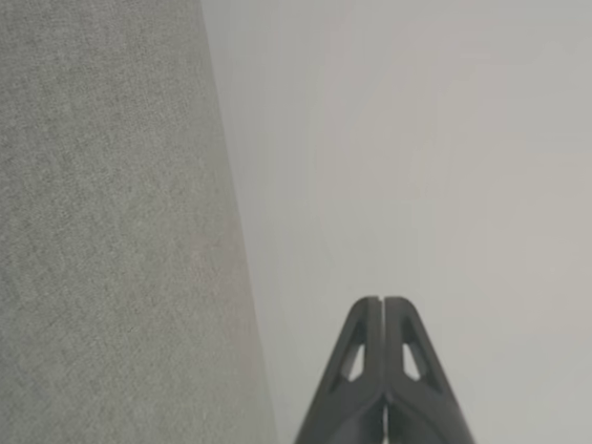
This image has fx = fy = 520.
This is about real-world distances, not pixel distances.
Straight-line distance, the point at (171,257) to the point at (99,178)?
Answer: roughly 7.2 cm
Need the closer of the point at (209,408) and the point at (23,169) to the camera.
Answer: the point at (23,169)
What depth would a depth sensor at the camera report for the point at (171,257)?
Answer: roughly 30.0 cm
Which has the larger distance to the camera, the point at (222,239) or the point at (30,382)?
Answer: the point at (222,239)
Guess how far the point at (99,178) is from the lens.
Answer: roughly 24.1 cm
